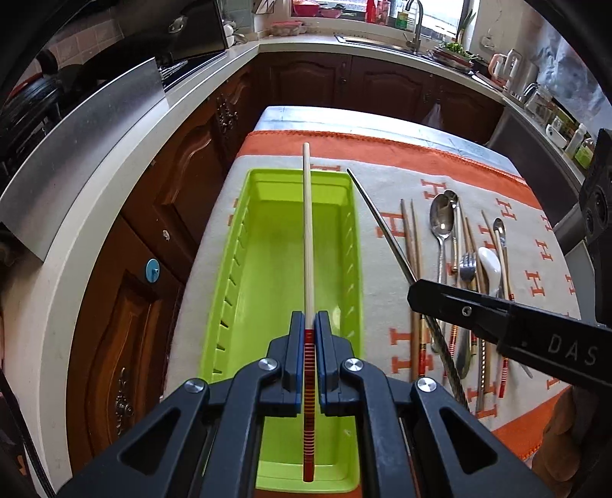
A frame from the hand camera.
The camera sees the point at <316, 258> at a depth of twenty-five centimetres.
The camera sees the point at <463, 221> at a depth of twenty-eight centimetres.
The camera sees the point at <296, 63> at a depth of sixty-six centimetres.
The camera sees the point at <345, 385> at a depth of seven centimetres.
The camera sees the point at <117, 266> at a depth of twenty-three centimetres.
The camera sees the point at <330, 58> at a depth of sixty-three centimetres.
